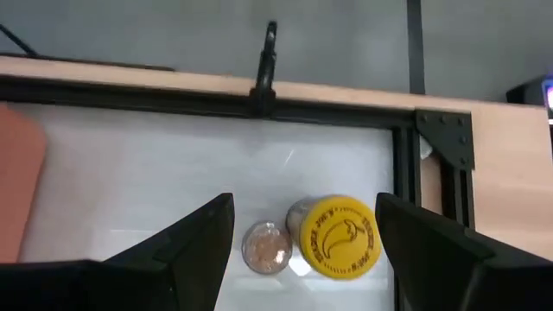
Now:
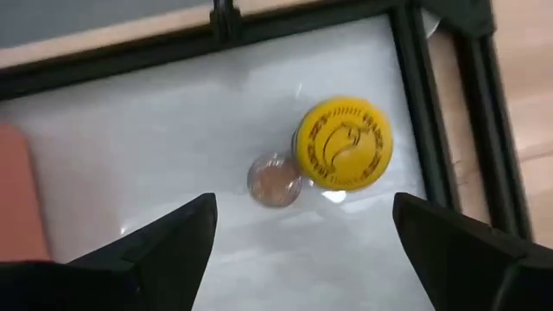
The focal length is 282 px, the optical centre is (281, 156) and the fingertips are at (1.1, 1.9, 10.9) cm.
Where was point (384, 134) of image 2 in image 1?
[375, 238]
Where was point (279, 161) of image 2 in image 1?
[276, 232]
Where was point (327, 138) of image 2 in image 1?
[329, 229]
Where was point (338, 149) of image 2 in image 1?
[336, 241]
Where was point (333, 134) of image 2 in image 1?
[336, 227]
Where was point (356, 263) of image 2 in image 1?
out of view
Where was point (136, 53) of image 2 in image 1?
[175, 99]
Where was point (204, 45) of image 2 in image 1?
[236, 111]
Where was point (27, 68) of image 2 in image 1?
[72, 85]
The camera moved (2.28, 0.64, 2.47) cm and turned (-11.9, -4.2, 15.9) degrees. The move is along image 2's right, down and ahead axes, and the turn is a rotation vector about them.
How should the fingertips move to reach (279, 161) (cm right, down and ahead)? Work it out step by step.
In image 1: (276, 232)
Lens distortion: small
With the camera's turn undone = (276, 232) rotated by (11.9, 4.2, -15.9) degrees = (309, 168)
Parallax in x = 309 - 279 = 30 px
Pixels from centre = 309 - 281 = 28 px
Depth = (focal length · move right - pixels from centre · move ahead) / parallax = (282 · 2.28 - 28 · 2.47) / 30 = (642.96 - 69.16) / 30 = 573.8 / 30 = 19.1 cm
Right of the camera = (x - centre x) · depth / focal length = (279 - 281) · 19.1 / 282 = -0.1 cm
Down from the camera = (y - centre y) · depth / focal length = (161 - 156) · 19.1 / 282 = 0.3 cm
From the fingertips = (right, down, depth) - fingertips = (-0.1, 0.3, 19.1) - (1.1, 1.9, 10.9) = (-1.2, -1.6, 8.2) cm
Between the fingers? no
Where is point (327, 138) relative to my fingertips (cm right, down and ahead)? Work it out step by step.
In image 1: (329, 229)
Lens distortion: small
With the camera's turn undone = (329, 229) rotated by (11.9, 4.2, -15.9) degrees = (359, 152)
Parallax in x = 359 - 327 = 32 px
Pixels from centre = 359 - 281 = 78 px
Depth = (focal length · move right - pixels from centre · move ahead) / parallax = (282 · 2.28 - 78 · 2.47) / 32 = (642.96 - 192.66) / 32 = 450.3 / 32 = 14.1 cm
Right of the camera = (x - centre x) · depth / focal length = (327 - 281) · 14.1 / 282 = 2.3 cm
Down from the camera = (y - centre y) · depth / focal length = (138 - 156) · 14.1 / 282 = -0.9 cm
From the fingertips = (right, down, depth) - fingertips = (2.3, -0.9, 14.1) - (1.1, 1.9, 10.9) = (1.2, -2.8, 3.2) cm
Between the fingers? no
